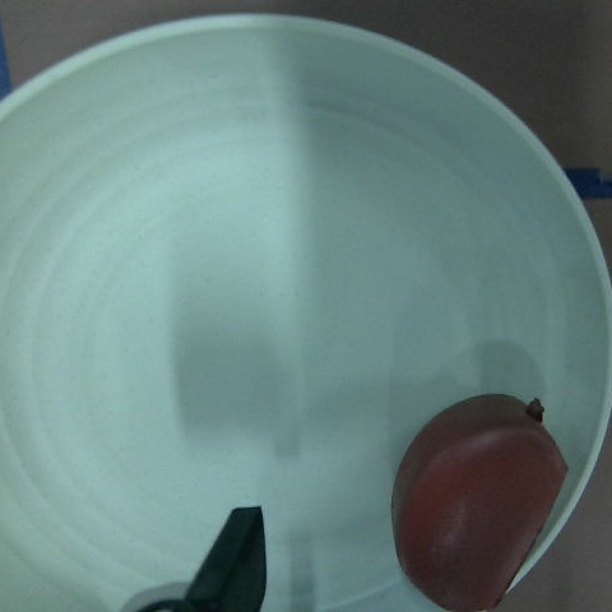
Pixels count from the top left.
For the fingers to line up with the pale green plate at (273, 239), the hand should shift 4.8 cm left.
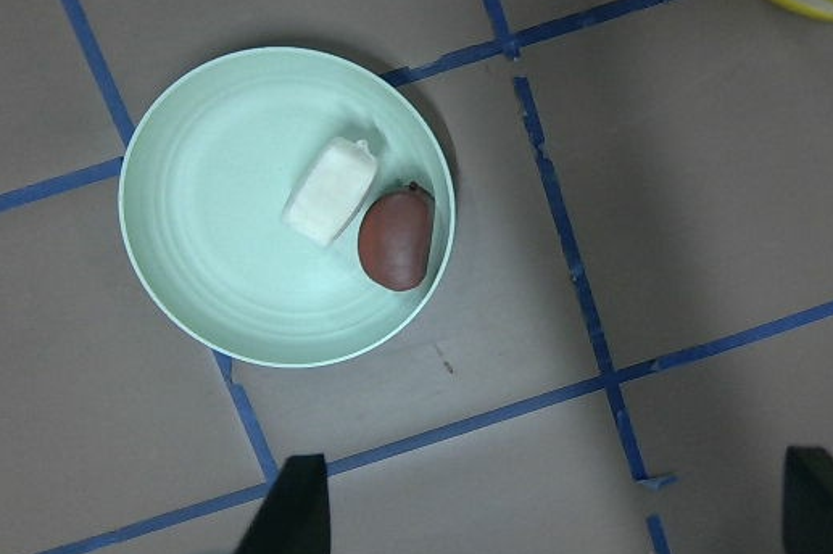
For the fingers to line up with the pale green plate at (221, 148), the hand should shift 18.2 cm left.
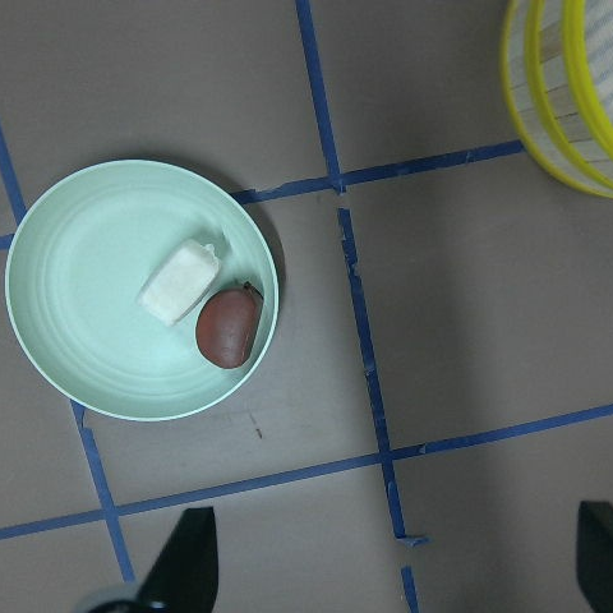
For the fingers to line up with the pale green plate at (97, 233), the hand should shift 20.5 cm left.
